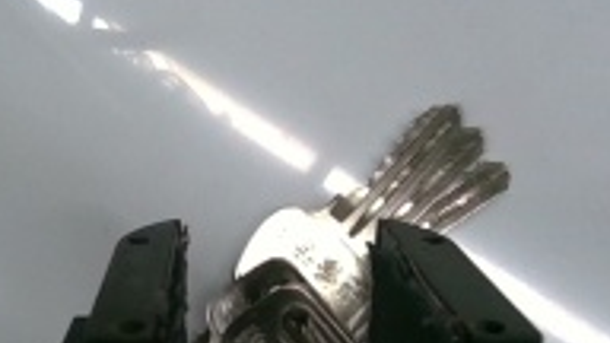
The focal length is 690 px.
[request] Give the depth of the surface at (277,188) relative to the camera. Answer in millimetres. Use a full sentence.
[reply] In camera coordinates, the surface at (277,188) has a depth of 134 mm.
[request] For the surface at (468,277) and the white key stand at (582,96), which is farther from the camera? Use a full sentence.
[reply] Between the surface at (468,277) and the white key stand at (582,96), the object deeper in the scene is the white key stand at (582,96).
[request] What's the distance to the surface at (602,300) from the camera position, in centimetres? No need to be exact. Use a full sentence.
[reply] Seen from the camera, the surface at (602,300) lies at a depth of 13 cm.
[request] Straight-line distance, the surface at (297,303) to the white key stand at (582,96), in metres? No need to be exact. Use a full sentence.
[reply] Going straight from the surface at (297,303) to the white key stand at (582,96) covers 0.07 m.
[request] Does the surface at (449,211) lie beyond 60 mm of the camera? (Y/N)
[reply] Y
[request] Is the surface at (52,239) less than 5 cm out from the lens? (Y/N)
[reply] N
